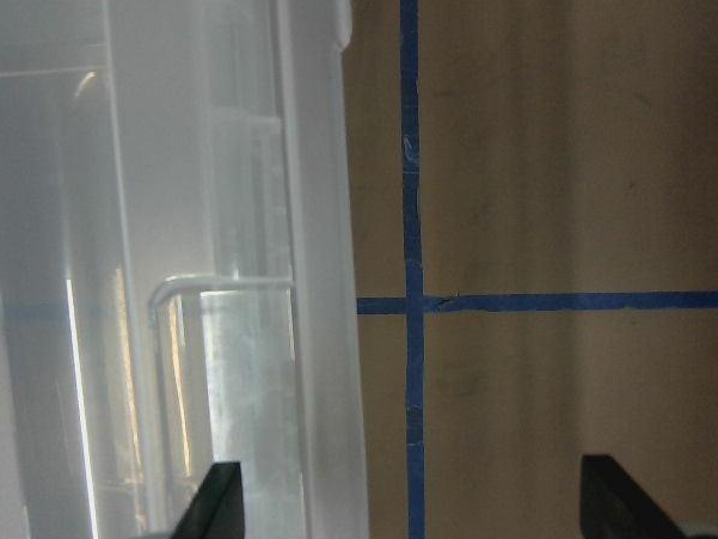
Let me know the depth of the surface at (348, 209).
about 12.7 inches

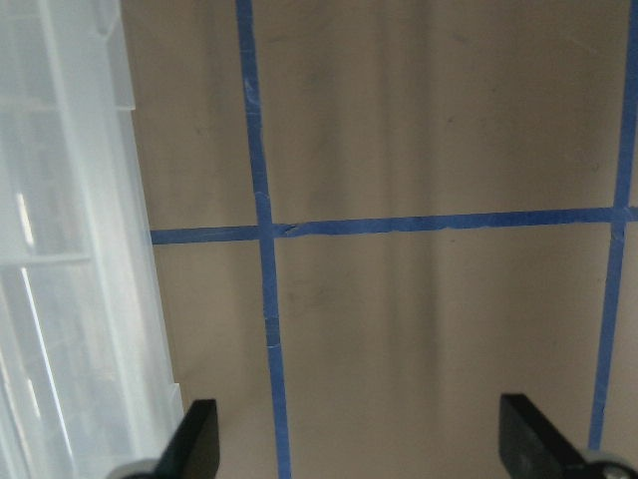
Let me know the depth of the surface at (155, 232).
about 12.4 inches

